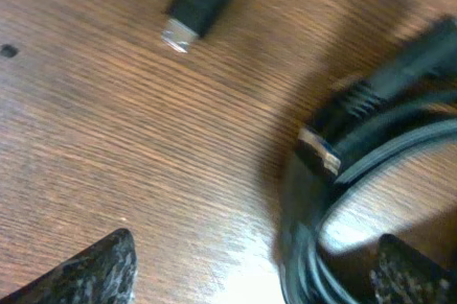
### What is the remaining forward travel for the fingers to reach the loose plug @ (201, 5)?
54 mm

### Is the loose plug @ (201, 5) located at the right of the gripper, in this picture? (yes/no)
no

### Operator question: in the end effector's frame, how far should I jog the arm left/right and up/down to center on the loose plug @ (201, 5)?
left 20 mm, up 59 mm

